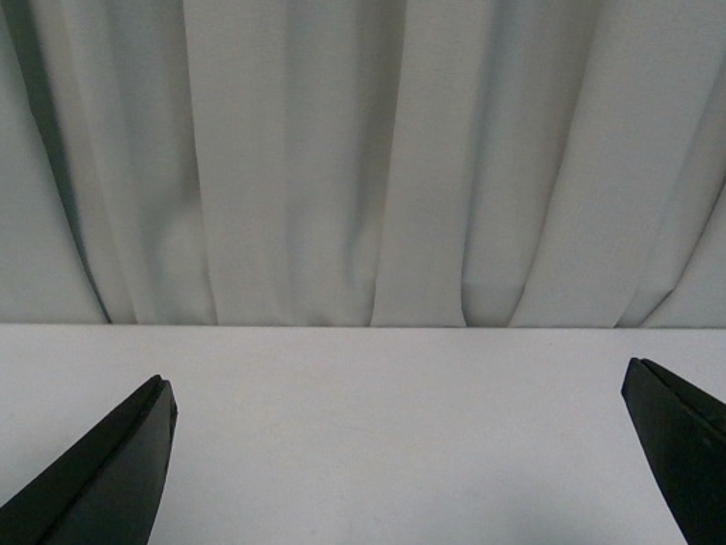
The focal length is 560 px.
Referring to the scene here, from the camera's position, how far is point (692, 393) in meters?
0.089

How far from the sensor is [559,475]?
40.3cm

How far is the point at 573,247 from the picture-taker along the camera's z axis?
0.457 meters

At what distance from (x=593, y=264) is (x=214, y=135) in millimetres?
317

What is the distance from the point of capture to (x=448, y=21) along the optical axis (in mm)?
332

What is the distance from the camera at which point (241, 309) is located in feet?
1.660

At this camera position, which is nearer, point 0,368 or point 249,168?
point 249,168

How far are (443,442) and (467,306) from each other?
141 mm

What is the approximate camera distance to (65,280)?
479 mm

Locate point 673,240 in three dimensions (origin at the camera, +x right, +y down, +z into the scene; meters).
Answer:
(0.253, -0.027, 0.470)

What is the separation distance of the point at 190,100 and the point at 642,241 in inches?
14.21

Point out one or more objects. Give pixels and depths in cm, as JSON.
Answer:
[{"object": "white counter", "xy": [373, 475], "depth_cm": 39.6}]

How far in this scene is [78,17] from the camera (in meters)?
0.328

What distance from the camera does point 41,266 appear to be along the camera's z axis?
466 millimetres

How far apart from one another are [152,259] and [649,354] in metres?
0.443

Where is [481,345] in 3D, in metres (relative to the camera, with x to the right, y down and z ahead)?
(0.107, 0.066, 0.515)

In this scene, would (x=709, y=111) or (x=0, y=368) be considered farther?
(x=0, y=368)
